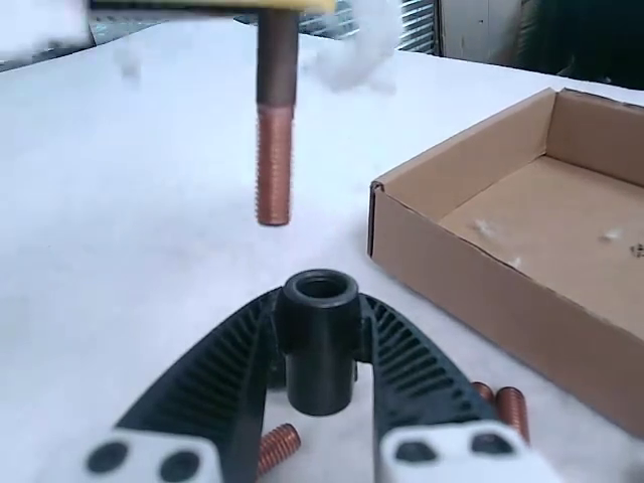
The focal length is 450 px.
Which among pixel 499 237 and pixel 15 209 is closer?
pixel 499 237

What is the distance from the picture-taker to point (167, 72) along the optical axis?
0.472m

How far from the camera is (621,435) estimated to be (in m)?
0.142

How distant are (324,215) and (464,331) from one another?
10.3cm

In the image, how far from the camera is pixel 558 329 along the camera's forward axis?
14.2 cm

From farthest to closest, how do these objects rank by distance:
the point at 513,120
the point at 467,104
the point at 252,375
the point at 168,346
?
the point at 467,104 → the point at 513,120 → the point at 168,346 → the point at 252,375

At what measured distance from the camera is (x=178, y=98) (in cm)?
41.0

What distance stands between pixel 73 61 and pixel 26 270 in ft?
1.342

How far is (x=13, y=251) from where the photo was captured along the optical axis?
23.8 centimetres

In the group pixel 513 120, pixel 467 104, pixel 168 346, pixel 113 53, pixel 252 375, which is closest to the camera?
pixel 252 375

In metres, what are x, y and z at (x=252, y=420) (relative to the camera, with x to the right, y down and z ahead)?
(-0.017, 0.037, 0.095)

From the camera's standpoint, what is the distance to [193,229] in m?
0.245

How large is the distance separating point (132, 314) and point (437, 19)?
761 millimetres

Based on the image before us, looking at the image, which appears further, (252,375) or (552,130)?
(552,130)

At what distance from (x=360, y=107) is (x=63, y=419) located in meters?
0.296

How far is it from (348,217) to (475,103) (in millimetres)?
183

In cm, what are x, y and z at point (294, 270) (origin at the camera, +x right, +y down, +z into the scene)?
(-1.8, 1.3, 21.4)

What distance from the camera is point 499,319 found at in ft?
0.529

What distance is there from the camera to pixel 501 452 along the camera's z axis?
7.4 cm

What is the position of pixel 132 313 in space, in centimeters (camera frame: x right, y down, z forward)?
(-8.7, 3.1, 19.7)

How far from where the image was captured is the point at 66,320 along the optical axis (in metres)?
0.196

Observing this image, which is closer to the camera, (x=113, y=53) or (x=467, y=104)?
(x=467, y=104)

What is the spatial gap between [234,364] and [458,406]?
47 millimetres
